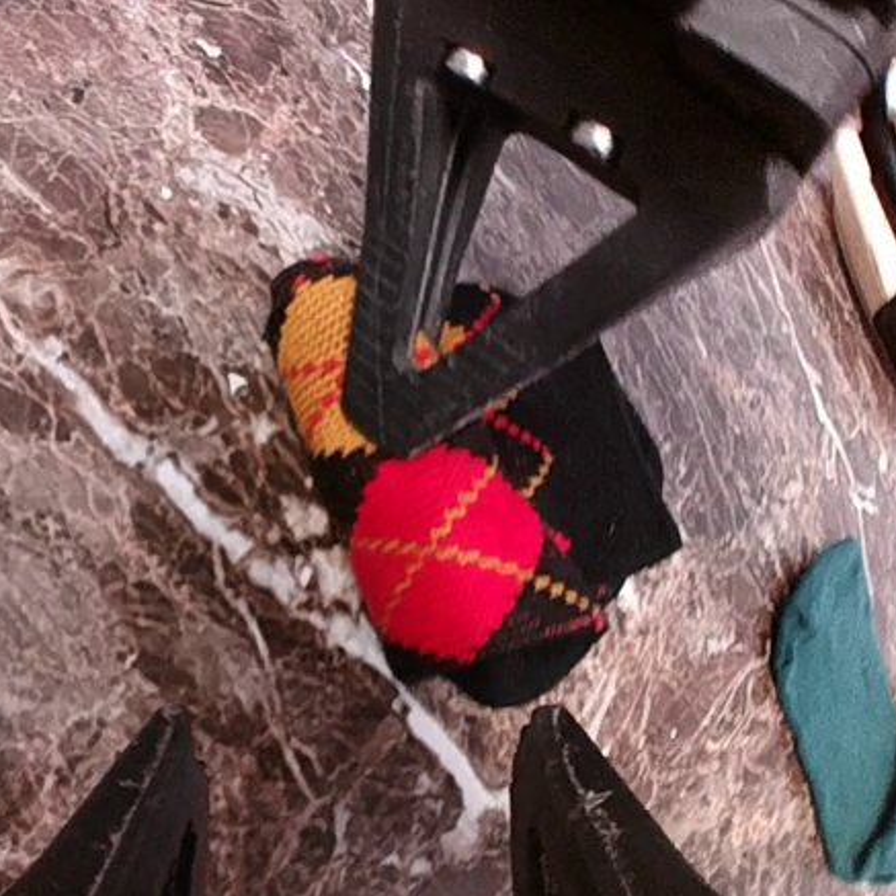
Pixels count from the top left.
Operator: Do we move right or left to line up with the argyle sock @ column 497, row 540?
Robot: Right
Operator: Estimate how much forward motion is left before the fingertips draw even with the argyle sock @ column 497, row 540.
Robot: Approx. 0.042 m
